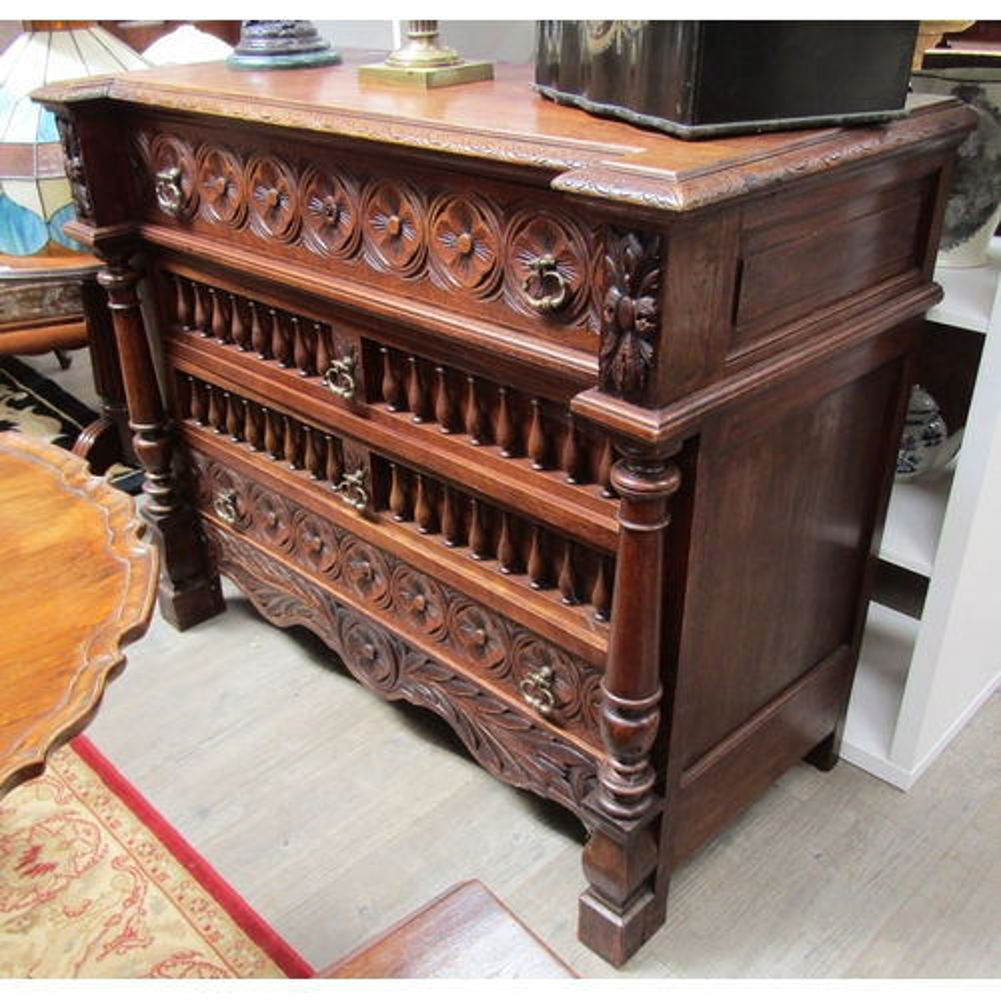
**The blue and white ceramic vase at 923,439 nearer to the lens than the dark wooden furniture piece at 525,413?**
no

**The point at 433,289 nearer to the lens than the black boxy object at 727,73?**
no

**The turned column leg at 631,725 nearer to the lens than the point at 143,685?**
yes

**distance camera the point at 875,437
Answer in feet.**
7.5ft

